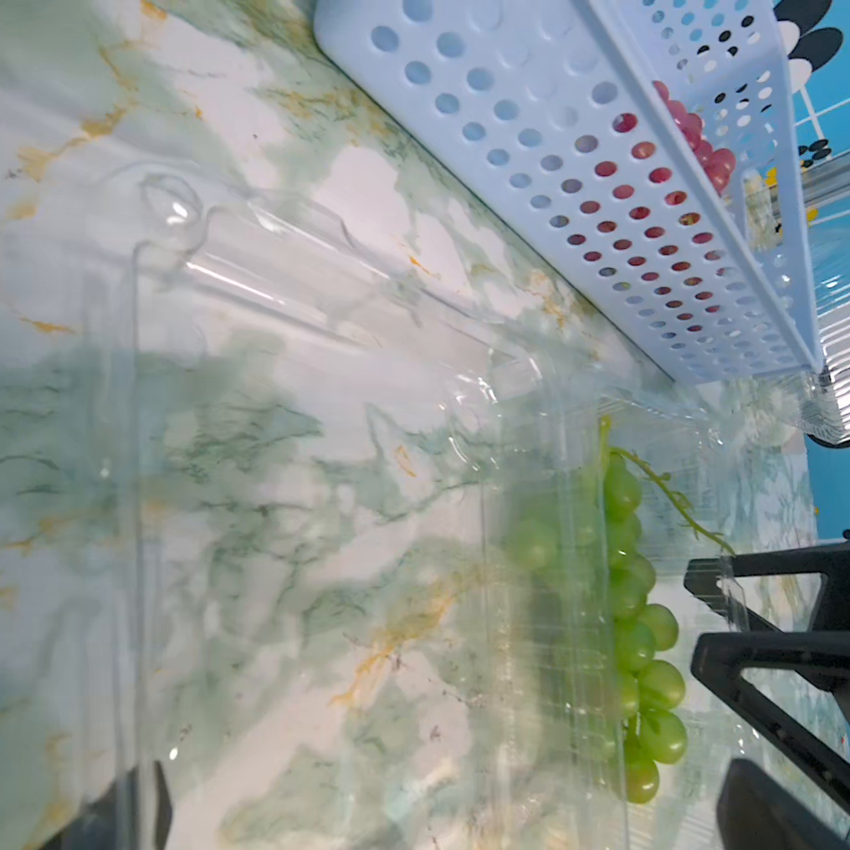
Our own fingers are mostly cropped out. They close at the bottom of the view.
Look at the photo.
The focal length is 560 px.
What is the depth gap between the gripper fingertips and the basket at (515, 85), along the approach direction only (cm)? 16.3
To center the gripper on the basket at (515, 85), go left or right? right
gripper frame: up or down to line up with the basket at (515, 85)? up
